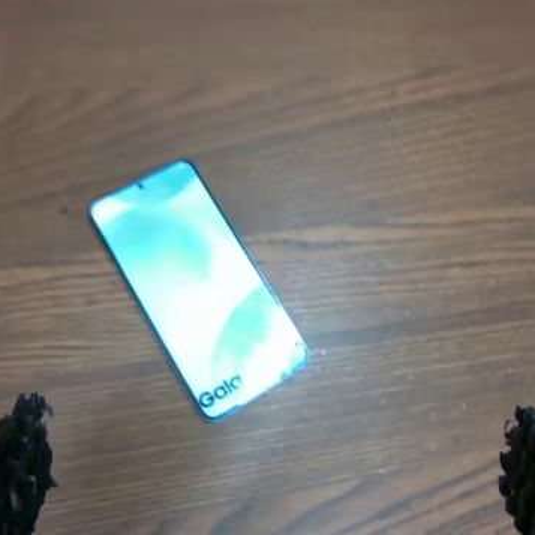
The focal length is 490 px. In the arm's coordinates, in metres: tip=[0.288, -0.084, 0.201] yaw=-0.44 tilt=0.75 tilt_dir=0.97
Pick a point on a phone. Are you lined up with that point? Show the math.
Phone: pixel (197, 288)
Where the gripper would land if it went straight down: (230, 415)
Gap right in the picture ≈ -0.025 m
Gap up in the picture ≈ 0.076 m
Picture right, in the arm's axes = (cos(yaw), sin(yaw)) = (cos(-0.44), sin(-0.44)) = (0.905, -0.426)
Picture up, in the arm's axes = (-sin(yaw), cos(yaw)) = (0.426, 0.905)
Move = gap right × picture right + gap up × picture up = -0.025 × (0.905, -0.426) + 0.076 × (0.426, 0.905) = (0.010, 0.079) m
New position = tip + move = (0.288, -0.084) + (0.010, 0.079) = (0.298, -0.005) m
Length of the move = √(0.010² + 0.079²) = 0.080 m
Lined up (within 0.02 m)? 0.080 ≥ 0.02, so no
